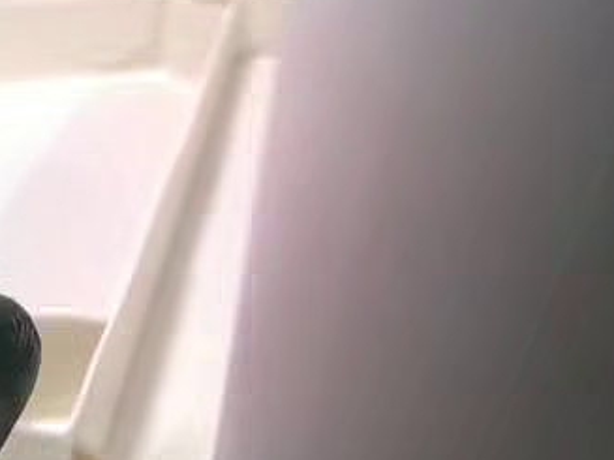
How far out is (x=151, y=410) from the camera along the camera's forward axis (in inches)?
5.96

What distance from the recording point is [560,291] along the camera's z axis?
3.20 inches

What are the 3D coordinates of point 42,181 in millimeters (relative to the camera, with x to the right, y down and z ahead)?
(-82, -15, 226)

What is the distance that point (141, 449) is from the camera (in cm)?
14.0

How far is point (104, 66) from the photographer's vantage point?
0.938 ft

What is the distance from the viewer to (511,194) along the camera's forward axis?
8.4cm

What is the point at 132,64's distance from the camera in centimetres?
28.7

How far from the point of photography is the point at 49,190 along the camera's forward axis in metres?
0.222

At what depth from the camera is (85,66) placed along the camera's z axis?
285mm

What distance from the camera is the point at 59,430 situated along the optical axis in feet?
0.393

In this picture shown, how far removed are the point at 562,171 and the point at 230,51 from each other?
0.217 meters

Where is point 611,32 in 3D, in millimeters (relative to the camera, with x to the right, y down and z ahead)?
(29, -19, 79)

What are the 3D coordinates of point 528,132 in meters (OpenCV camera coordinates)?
(0.023, -0.010, 0.084)
